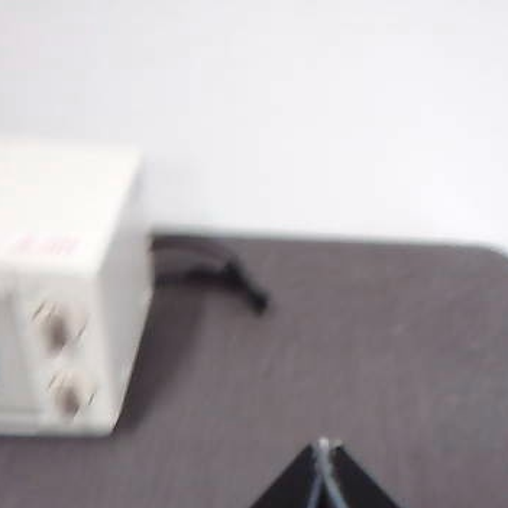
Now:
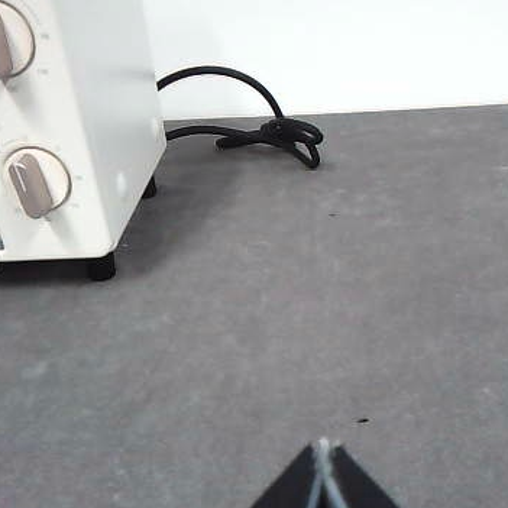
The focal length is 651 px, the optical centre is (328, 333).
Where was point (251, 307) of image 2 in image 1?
[207, 469]
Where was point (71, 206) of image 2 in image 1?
[92, 404]
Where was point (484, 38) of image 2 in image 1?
[402, 197]
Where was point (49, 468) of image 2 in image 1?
out of view
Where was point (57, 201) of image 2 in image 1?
[84, 404]
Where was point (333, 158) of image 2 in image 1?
[276, 301]
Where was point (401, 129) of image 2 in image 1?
[331, 268]
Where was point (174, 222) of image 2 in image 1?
[153, 370]
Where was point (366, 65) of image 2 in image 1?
[310, 206]
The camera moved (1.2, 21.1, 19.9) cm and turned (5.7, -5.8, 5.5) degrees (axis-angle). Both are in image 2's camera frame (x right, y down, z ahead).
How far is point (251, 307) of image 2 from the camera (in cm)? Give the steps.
Match in image 1: (207, 469)
Lens distortion: small
Corrected for the turn = (207, 469) rotated by (-5.7, 5.8, -5.5) degrees = (289, 544)
Parallax in y = 544 − 307 = 237 px
Pixels from centre = 544 − 333 = 211 px
Depth = (focal length × move down − pixels from centre × move ahead) / parallax = (651 × 21.1 − 211 × 19.9) / 237 = (13736.1 − 4198.9) / 237 = 9537.2 / 237 = 40.2 cm
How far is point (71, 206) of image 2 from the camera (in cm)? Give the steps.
Match in image 1: (92, 404)
Lens distortion: small
Corrected for the turn = (92, 404) rotated by (-5.7, 5.8, -5.5) degrees = (171, 486)
Parallax in y = 486 − 206 = 280 px
Pixels from centre = 486 − 333 = 153 px
Depth = (focal length × move down − pixels from centre × move ahead) / parallax = (651 × 21.1 − 153 × 19.9) / 280 = (13736.1 − 3044.7) / 280 = 10691.4 / 280 = 38.2 cm
